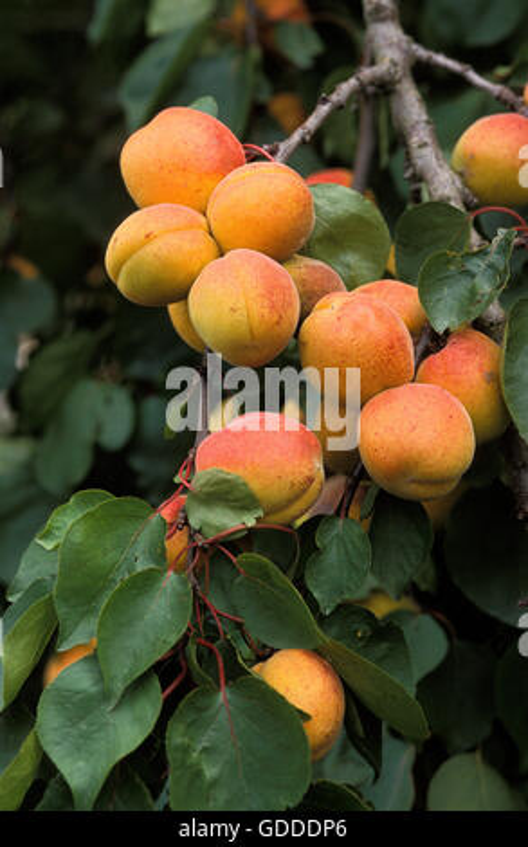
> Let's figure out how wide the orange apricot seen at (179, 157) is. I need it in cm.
The orange apricot seen at (179, 157) has a width of 4.5 centimeters.
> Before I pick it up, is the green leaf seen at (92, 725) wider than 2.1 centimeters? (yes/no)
Yes
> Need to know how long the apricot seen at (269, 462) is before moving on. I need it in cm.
From one end to the other, the apricot seen at (269, 462) is roughly 4.7 centimeters.
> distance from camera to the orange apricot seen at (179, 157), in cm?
The orange apricot seen at (179, 157) sits 66.2 centimeters from the camera.
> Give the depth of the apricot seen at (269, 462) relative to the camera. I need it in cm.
Judging by eye, the apricot seen at (269, 462) is 60.8 centimeters from the camera.
